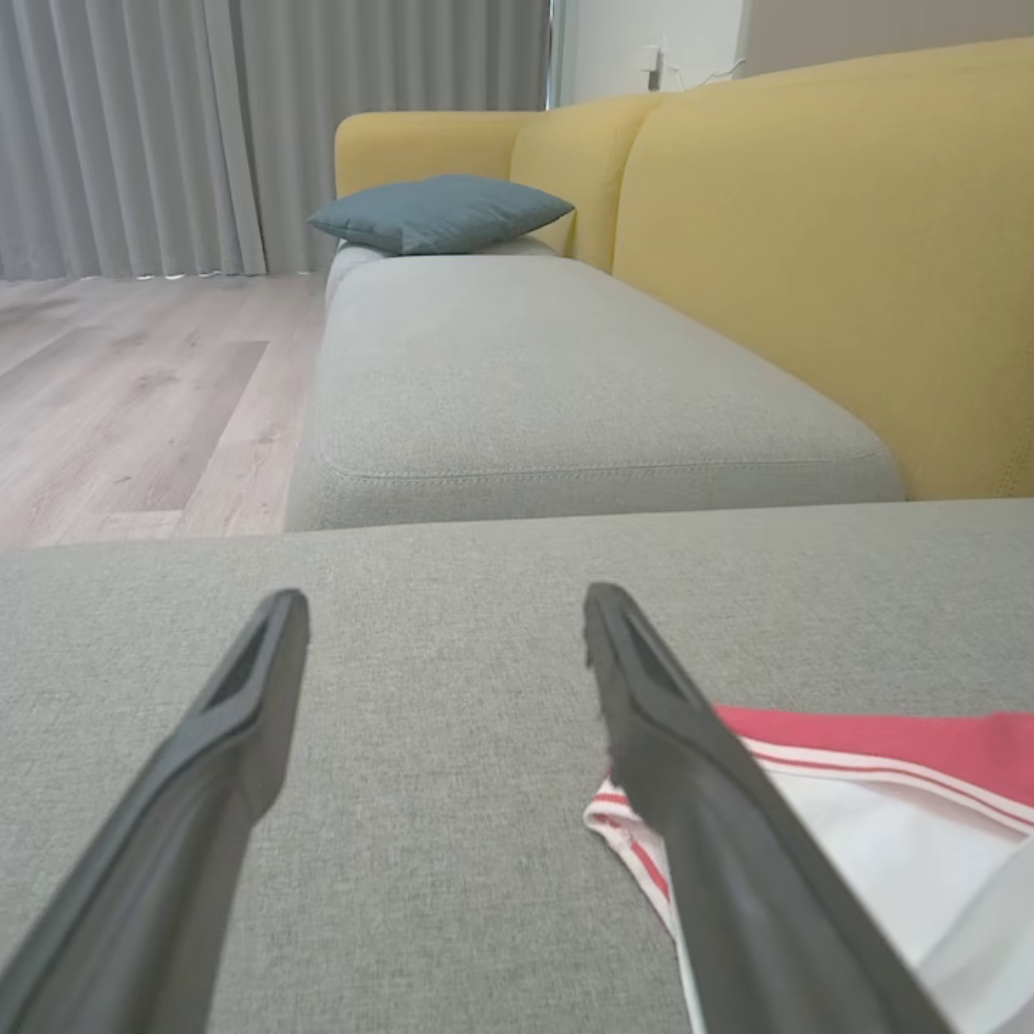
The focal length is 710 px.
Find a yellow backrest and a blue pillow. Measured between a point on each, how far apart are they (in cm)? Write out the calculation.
Yellow backrest: at (958, 259), depth ≈ 61.5 cm
Blue pillow: at (435, 213), depth ≈ 156.4 cm
Gap across the image ≈ 68.4 cm
Depth gap = 156.4 − 61.5 = 94.9 cm
Distance = √(gap across the image² + depth gap²) = √(68.4² + 94.9²) = 117.0 cm
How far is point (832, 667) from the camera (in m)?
0.29
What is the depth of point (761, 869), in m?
0.06
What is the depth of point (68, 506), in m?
1.28
